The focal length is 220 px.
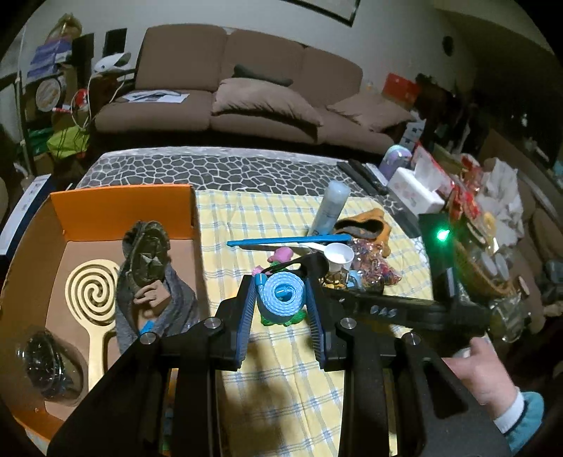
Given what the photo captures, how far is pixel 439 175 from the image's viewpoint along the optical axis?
1.589 feet

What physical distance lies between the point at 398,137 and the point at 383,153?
0.908 ft

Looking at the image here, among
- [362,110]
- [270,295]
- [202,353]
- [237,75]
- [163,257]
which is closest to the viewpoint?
[202,353]

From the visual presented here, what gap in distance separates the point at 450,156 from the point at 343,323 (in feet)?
2.554

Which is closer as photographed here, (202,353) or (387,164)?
(202,353)

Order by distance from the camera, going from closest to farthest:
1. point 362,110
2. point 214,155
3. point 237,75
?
point 214,155
point 237,75
point 362,110

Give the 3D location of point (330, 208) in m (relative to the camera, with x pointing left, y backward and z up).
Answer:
(-0.074, -0.313, 0.026)

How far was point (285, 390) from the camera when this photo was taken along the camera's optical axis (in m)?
0.188

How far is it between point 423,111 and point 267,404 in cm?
253.6

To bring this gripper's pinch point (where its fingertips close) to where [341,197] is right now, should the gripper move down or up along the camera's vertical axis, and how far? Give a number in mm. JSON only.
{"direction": "up", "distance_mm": 78}

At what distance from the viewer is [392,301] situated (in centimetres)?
14.5

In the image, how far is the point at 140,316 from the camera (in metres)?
0.202

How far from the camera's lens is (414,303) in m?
0.133

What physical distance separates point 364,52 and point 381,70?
30.5 centimetres

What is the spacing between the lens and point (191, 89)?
3.764 ft

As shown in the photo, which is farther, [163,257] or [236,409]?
[163,257]

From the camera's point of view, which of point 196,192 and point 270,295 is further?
point 196,192

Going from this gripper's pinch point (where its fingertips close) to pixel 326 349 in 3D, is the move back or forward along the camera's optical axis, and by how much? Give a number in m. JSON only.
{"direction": "back", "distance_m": 0.061}

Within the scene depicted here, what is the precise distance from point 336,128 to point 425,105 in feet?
4.929

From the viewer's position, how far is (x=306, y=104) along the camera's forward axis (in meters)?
0.956

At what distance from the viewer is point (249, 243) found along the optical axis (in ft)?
1.059

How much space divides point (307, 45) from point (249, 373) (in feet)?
6.335

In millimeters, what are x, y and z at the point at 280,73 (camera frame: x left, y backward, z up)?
(-9, -1288, 1108)

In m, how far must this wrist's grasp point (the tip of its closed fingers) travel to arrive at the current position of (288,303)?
0.019

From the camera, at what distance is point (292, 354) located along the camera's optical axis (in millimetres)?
226

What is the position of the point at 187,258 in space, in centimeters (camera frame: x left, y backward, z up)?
(12.9, -28.4, -4.4)

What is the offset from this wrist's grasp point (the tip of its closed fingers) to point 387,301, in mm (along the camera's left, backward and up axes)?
(-84, -16, -23)
